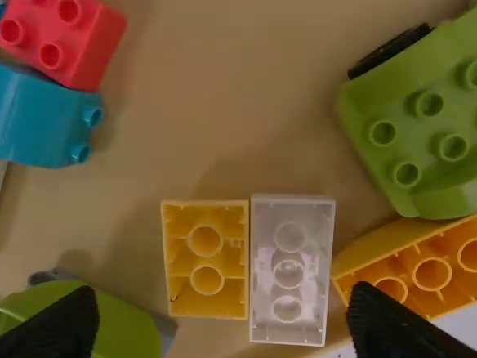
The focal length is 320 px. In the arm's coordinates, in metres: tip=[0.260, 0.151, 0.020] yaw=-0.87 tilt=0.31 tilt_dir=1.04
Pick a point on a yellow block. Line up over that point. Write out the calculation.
Yellow block: pixel (184, 269)
Spot straight below the gripper: (232, 260)
Gap right in the picture ~ -0.020 m
Gap up in the picture ~ -0.003 m
Picture right, in the arm's axes = (cos(yaw), sin(yaw)) = (cos(-0.87), sin(-0.87)) = (0.645, -0.764)
Picture up, in the arm's axes = (-sin(yaw), cos(yaw)) = (0.764, 0.645)
Move = gap right * picture right + gap up * picture up = -0.020 * (0.645, -0.764) + (-0.003) * (0.764, 0.645) = (-0.015, 0.013) m
Goal = tip + move = (0.260, 0.151) + (-0.015, 0.013) = (0.245, 0.164) m
Length of the move = sqrt((-0.015)**2 + 0.013**2) = 0.01985 m
Lined up before the move (within 0.02 m)? 0.01985 < 0.02, so yes
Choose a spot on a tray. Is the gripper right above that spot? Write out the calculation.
Tray: pixel (232, 85)
Spot straight below the gripper: (232, 260)
Gap right in the picture ~ -0.001 m
Gap up in the picture ~ 0.069 m
Picture right, in the arm's axes = (cos(yaw), sin(yaw)) = (cos(-0.87), sin(-0.87)) = (0.645, -0.764)
Picture up, in the arm's axes = (-sin(yaw), cos(yaw)) = (0.764, 0.645)
Move = gap right * picture right + gap up * picture up = -0.001 * (0.645, -0.764) + 0.069 * (0.764, 0.645) = (0.052, 0.045) m
Goal = tip + move = (0.260, 0.151) + (0.052, 0.045) = (0.312, 0.196) m
Length of the move = sqrt(0.052**2 + 0.045**2) = 0.069 m
Lined up (within 0.02 m)? 0.069 >= 0.02, so no
